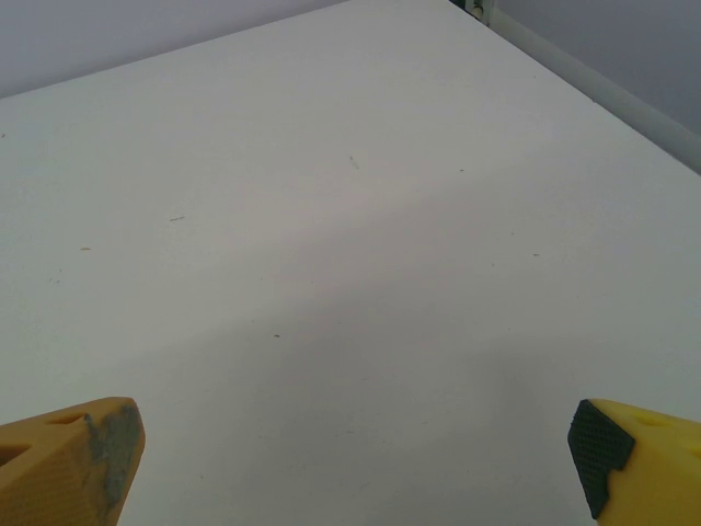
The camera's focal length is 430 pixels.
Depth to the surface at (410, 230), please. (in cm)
21.5 centimeters
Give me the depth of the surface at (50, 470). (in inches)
2.7 inches
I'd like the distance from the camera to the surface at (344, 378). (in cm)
16.9 centimeters
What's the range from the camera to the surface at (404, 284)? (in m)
0.194 meters
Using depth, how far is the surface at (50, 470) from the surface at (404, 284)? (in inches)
5.8 inches
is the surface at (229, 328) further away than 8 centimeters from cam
Yes
